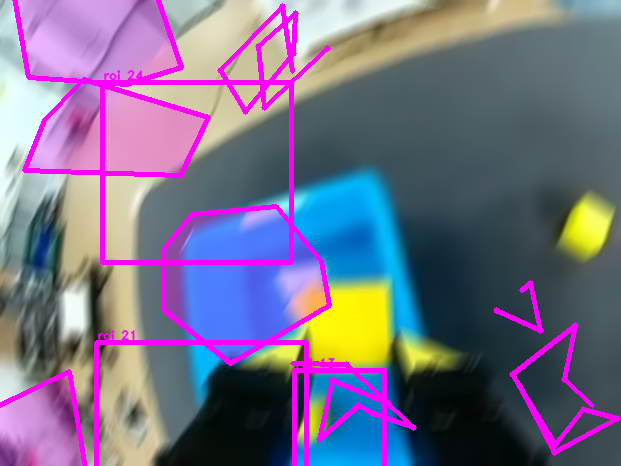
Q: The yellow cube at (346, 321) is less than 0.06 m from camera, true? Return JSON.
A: {"result": false}
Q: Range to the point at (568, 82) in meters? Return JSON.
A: {"result_m": 0.193}
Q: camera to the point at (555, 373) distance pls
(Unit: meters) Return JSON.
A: {"result_m": 0.152}
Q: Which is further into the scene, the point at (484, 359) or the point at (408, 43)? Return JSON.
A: {"result": "point at (408, 43)"}
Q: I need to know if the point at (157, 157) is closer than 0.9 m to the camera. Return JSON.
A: {"result": false}
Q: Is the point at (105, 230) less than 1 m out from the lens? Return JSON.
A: {"result": false}
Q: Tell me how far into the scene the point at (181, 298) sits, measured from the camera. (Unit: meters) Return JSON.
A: {"result_m": 0.327}
